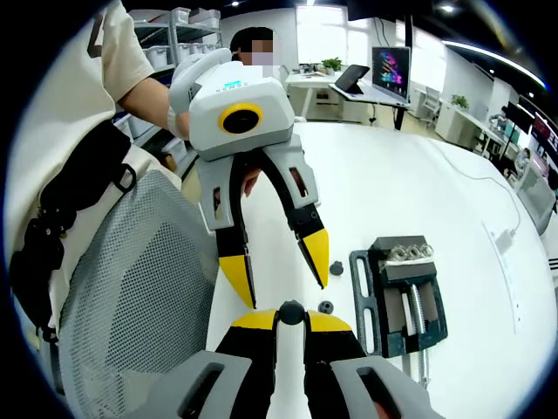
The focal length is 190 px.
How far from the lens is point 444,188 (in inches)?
13.13

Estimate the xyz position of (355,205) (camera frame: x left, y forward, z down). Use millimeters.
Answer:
(-118, 305, -28)

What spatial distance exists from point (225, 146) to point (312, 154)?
13.29 inches

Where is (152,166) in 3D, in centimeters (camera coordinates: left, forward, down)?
(17.9, 18.9, -7.4)

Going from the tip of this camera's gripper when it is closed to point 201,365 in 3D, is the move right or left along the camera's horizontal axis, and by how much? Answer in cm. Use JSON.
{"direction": "left", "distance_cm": 3.4}

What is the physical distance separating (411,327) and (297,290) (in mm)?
151

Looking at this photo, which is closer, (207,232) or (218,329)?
(218,329)

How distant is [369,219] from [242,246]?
22.6 cm

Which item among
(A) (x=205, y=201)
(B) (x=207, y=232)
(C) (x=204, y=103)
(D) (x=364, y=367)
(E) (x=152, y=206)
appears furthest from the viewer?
(B) (x=207, y=232)

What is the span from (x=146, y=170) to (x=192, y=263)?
14.3 cm

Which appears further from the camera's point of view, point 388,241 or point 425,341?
point 388,241

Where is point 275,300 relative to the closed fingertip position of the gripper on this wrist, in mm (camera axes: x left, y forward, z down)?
(19, 86, 34)

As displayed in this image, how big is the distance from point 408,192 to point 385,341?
29.7 centimetres

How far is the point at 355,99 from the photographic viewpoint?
19.68 inches

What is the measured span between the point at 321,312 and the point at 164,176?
0.857 ft

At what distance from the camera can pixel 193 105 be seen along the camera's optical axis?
0.076 metres

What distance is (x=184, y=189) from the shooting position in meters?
1.596

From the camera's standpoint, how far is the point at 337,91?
60.7cm

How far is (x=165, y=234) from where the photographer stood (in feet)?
0.671

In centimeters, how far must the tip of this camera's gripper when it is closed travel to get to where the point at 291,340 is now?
9.0

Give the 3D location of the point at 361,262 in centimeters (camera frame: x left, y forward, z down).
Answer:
(-10.1, 23.6, 5.5)

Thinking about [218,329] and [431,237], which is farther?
[431,237]

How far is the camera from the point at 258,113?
9.4 cm

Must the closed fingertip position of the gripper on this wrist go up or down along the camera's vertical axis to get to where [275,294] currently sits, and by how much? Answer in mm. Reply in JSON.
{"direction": "down", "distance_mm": 28}

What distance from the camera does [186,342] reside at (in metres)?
0.183

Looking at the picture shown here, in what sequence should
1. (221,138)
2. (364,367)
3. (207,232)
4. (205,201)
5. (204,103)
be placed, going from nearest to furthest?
1. (364,367)
2. (204,103)
3. (221,138)
4. (205,201)
5. (207,232)

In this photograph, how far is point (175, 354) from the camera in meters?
0.161
